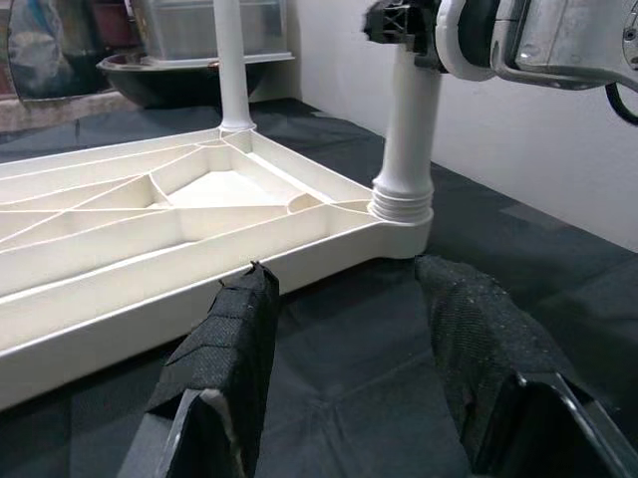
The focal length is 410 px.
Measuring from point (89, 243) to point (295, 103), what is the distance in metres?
0.653

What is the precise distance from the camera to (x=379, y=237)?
13.26 inches

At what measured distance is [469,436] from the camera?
0.073m

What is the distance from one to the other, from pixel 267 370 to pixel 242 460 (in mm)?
19

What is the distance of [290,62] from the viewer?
0.886m

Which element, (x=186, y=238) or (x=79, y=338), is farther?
(x=186, y=238)

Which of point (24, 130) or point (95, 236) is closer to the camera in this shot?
point (95, 236)

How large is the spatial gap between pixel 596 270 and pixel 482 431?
1.135 ft

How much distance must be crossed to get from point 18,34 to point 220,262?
3.139 feet

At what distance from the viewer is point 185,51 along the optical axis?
0.771 m

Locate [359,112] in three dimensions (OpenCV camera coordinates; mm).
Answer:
(66, -231, 742)

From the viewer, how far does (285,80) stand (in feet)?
2.972

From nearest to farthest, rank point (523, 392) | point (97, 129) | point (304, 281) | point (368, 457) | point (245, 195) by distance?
point (523, 392) < point (368, 457) < point (304, 281) < point (245, 195) < point (97, 129)

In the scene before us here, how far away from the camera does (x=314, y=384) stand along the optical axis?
231mm

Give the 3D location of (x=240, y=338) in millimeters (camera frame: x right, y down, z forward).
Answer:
(-14, 18, 72)

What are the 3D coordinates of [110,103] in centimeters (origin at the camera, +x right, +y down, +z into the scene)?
(-52.0, -33.1, 98.9)

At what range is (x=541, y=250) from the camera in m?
0.375

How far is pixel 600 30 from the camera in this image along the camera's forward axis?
7.11 inches

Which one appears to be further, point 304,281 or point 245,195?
point 245,195

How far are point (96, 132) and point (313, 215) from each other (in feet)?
1.728

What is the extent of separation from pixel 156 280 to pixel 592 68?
27.5 cm

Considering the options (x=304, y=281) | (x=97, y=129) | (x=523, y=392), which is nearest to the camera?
(x=523, y=392)

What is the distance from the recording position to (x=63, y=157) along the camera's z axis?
46.2cm
